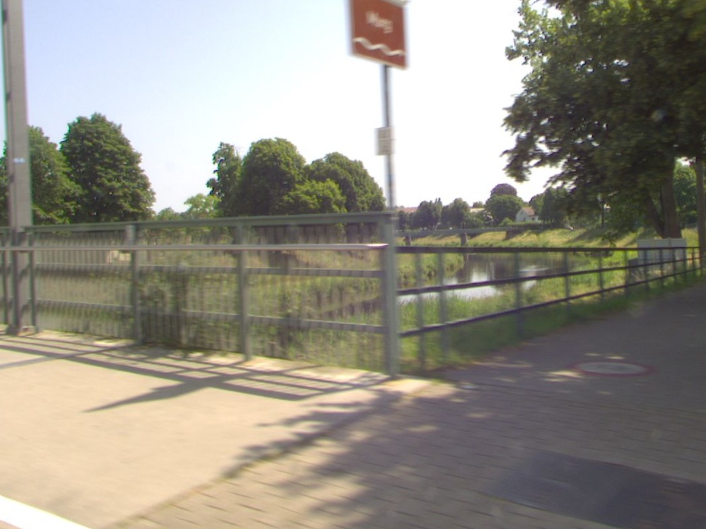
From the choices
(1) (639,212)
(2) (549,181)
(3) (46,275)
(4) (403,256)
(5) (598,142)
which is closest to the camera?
(4) (403,256)

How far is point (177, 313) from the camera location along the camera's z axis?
23.4ft

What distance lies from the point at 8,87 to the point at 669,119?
430 inches

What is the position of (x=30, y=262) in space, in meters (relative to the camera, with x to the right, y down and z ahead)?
(-3.98, -0.04, 8.92)

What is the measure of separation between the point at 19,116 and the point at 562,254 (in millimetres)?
7314

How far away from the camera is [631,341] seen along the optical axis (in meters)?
7.63

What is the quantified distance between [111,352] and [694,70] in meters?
10.6

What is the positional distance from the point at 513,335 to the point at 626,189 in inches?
223

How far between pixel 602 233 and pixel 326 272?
33017mm

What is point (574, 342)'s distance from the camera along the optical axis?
756 cm

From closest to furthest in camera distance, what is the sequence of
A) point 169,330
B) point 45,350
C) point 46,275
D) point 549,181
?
point 169,330
point 45,350
point 46,275
point 549,181

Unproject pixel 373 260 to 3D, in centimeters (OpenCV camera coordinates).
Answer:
(17, -3, 560)

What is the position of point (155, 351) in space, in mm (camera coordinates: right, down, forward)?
(-2034, 853, 7422)

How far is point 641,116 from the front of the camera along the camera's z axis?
503 inches

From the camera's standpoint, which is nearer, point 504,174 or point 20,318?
point 20,318

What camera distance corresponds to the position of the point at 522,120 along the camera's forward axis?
14990 mm

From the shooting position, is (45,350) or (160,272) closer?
(160,272)

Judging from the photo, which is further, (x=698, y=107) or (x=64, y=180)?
(x=64, y=180)

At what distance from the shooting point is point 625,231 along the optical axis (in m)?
35.8

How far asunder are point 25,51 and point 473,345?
21.8ft

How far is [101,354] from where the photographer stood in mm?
7339

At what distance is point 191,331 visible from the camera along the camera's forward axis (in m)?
6.96

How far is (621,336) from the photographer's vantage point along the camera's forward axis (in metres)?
7.96
